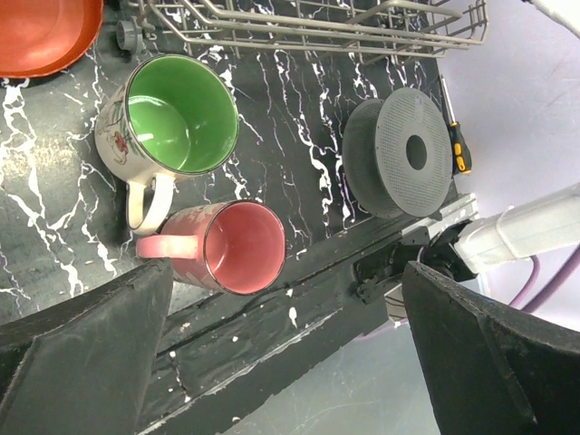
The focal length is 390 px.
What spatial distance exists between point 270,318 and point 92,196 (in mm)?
257

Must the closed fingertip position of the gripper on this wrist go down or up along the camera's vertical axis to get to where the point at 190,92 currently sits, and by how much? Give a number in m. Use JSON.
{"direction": "up", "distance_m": 0.139}

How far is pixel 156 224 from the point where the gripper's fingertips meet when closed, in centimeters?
21.6

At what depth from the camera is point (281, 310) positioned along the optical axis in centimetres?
51.7

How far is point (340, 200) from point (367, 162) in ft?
0.226

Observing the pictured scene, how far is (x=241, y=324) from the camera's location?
480mm

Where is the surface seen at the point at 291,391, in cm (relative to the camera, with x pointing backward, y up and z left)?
(-51.8, -23.2, -0.2)

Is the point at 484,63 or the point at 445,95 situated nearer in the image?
the point at 484,63

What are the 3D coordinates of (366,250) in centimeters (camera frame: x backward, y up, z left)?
(-62.6, -5.3, -12.3)

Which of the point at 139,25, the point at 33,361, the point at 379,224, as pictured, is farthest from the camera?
the point at 379,224

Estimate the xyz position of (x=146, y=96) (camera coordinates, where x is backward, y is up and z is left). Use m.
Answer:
(-0.397, 0.122, 0.145)

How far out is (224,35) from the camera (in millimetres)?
468

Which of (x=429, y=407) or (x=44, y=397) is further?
(x=429, y=407)

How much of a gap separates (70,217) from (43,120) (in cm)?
9.3

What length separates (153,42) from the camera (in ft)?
1.394

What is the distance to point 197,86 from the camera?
36.7cm

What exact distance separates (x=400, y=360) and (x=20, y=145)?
0.614m

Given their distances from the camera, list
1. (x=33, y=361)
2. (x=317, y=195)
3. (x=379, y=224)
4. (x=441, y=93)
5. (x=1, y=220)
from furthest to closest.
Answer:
1. (x=441, y=93)
2. (x=379, y=224)
3. (x=317, y=195)
4. (x=1, y=220)
5. (x=33, y=361)

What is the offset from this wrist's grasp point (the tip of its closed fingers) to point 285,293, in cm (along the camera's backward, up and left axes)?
(-37.5, -8.2, 0.5)

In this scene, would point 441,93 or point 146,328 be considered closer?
point 146,328

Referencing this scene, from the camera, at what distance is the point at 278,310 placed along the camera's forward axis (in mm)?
515

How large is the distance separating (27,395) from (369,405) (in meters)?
0.626

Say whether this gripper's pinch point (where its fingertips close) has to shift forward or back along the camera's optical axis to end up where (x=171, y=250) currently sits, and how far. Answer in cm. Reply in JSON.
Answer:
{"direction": "forward", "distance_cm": 16.5}

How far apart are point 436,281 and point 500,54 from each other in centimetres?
73.1

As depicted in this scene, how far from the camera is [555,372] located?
63 millimetres

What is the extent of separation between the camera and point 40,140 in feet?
1.170

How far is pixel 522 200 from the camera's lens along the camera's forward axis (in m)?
0.747
